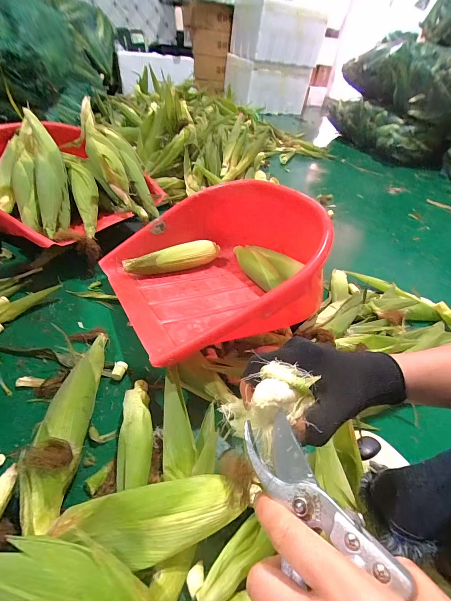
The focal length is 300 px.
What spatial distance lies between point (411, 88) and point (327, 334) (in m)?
1.80

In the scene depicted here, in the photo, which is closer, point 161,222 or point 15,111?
point 161,222

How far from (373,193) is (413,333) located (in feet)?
3.45

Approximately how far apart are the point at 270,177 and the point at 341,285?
0.81 meters

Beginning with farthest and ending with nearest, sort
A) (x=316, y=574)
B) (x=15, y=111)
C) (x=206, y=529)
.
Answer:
(x=15, y=111), (x=206, y=529), (x=316, y=574)

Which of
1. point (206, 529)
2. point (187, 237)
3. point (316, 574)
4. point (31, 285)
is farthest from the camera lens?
point (187, 237)

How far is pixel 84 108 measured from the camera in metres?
0.93

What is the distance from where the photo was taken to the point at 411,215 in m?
1.29

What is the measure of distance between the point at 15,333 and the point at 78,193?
1.322ft

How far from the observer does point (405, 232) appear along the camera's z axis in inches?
46.36

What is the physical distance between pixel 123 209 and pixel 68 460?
0.69m

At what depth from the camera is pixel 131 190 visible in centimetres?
88.3

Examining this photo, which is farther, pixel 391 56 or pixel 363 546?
pixel 391 56

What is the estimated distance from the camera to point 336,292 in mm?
793

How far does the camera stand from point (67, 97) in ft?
4.66

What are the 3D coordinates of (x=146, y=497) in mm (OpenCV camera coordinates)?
(-96, 240, 368)

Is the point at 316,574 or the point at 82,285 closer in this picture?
the point at 316,574

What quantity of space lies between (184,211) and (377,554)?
0.78 metres

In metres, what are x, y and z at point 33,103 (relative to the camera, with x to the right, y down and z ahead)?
(-0.710, -0.731, 1.120)

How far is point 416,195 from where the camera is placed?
1.47m

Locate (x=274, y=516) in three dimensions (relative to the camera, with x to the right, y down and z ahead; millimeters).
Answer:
(29, 129, 180)

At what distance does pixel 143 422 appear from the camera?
1.522 feet

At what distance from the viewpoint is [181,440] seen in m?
0.45
